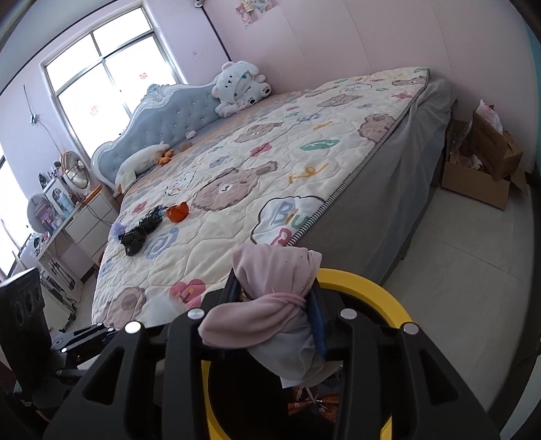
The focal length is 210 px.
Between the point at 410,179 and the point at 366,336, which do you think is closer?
the point at 366,336

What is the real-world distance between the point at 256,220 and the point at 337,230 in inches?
5.59

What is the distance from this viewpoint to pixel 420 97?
0.564m

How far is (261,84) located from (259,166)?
195.7 cm

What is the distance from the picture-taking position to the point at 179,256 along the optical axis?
370mm

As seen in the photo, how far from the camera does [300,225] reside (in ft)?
1.062

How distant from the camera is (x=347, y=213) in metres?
0.367

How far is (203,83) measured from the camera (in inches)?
84.18

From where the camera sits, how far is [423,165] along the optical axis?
53.9 centimetres

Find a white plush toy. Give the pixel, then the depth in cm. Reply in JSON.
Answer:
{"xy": [240, 86], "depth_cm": 196.1}

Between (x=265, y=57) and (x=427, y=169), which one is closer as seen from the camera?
(x=427, y=169)

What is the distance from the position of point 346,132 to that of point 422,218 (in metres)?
0.675

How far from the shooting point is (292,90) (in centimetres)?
188.2

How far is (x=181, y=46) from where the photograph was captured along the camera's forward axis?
1.775 meters

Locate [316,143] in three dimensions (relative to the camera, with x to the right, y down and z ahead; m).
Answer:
(0.117, -0.195, 0.512)

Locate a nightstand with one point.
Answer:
[86, 226]

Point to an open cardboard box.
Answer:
[480, 180]

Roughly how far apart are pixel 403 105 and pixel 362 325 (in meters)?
0.754

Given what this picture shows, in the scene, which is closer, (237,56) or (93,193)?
(93,193)

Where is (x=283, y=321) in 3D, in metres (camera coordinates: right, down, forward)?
(0.005, 0.042, 0.082)
